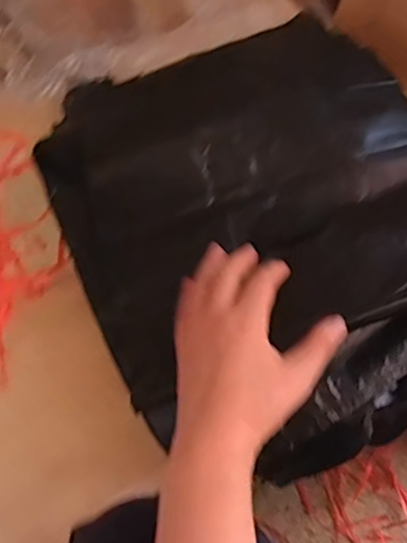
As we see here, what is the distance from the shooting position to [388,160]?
48.9cm

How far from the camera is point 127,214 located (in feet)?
1.64

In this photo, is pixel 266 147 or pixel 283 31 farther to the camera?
pixel 283 31

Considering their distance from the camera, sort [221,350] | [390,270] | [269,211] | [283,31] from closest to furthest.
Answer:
[221,350] < [390,270] < [269,211] < [283,31]

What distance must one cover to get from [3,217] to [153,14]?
31.6 cm

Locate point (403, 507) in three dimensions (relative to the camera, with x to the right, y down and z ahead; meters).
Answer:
(0.290, 0.339, 0.761)

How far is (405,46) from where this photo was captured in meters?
0.64

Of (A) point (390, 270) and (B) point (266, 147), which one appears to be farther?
(B) point (266, 147)

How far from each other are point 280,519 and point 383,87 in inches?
23.53

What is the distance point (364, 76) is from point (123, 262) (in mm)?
307

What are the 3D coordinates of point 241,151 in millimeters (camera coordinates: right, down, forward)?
(37, -114, 509)

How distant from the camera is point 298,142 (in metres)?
0.51

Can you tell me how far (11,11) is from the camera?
635 millimetres

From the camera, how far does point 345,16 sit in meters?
0.73

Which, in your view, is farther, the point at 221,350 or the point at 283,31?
the point at 283,31

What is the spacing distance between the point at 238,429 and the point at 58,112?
17.47 inches

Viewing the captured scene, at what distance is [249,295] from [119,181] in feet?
0.65

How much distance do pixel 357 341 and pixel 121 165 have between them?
0.27 meters

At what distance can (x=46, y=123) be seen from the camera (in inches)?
25.09

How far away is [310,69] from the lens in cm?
54.9

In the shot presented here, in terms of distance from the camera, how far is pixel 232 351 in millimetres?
344

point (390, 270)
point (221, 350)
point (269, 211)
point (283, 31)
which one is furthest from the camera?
point (283, 31)

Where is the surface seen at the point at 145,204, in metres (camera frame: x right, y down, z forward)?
(-0.050, -0.061, 0.504)
